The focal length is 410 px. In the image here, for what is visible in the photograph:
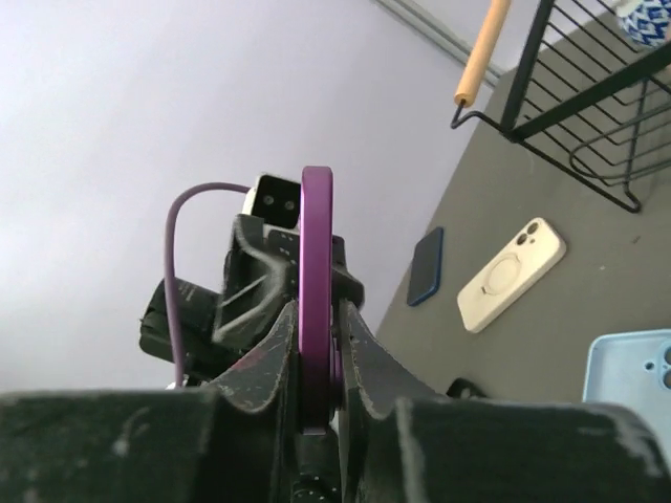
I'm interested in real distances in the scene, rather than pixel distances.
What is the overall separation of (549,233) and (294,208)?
11.53 inches

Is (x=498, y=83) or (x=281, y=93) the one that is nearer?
(x=281, y=93)

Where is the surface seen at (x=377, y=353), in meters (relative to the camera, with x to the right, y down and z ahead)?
(0.010, 0.023, 0.097)

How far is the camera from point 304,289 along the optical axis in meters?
0.098

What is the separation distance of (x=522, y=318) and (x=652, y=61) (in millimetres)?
272

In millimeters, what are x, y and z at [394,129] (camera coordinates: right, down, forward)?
(116, -245, 801)

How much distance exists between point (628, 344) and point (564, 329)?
0.065 m

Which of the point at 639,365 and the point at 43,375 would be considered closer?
the point at 639,365

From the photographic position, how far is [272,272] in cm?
22.3

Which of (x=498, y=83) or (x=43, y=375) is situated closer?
(x=43, y=375)

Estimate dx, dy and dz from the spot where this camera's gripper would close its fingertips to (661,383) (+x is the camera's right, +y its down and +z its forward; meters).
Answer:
(0.235, 0.071, 0.139)

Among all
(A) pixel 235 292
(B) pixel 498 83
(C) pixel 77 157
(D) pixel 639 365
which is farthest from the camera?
(B) pixel 498 83

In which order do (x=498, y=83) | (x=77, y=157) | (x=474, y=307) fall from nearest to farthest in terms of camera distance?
(x=474, y=307)
(x=77, y=157)
(x=498, y=83)

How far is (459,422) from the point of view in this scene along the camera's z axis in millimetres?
33

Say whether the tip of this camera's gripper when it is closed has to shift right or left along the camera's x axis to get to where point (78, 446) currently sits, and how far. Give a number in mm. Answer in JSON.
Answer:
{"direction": "left", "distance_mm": 16}

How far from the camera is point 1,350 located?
626 mm

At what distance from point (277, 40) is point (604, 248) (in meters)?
0.637

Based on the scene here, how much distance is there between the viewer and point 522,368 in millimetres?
408

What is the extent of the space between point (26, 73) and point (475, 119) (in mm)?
798

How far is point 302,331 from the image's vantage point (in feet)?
0.324

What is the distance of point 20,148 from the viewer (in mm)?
631

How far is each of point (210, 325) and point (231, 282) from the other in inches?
3.20

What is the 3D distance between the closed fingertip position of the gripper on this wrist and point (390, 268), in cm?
65.5

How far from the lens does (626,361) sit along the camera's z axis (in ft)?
1.042

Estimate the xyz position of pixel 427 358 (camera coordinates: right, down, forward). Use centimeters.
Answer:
(12.7, 14.4, 56.8)

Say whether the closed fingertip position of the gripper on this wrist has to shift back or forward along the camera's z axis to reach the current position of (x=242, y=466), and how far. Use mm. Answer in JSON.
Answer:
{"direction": "back", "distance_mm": 115}

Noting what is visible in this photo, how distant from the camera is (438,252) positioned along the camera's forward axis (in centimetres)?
68.0
